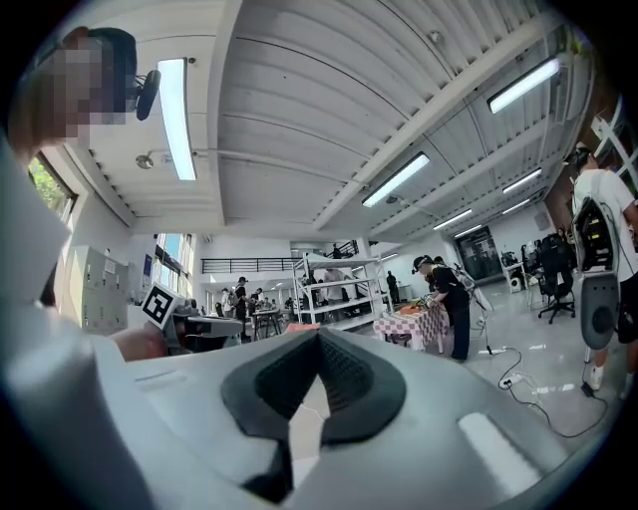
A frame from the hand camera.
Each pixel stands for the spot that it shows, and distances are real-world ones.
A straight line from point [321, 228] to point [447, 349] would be 337 cm long.
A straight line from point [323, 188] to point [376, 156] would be 97 cm long.
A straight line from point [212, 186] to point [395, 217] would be 391 cm long.
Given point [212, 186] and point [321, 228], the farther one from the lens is point [321, 228].
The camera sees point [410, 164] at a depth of 152 cm.
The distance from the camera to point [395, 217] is 361 cm.
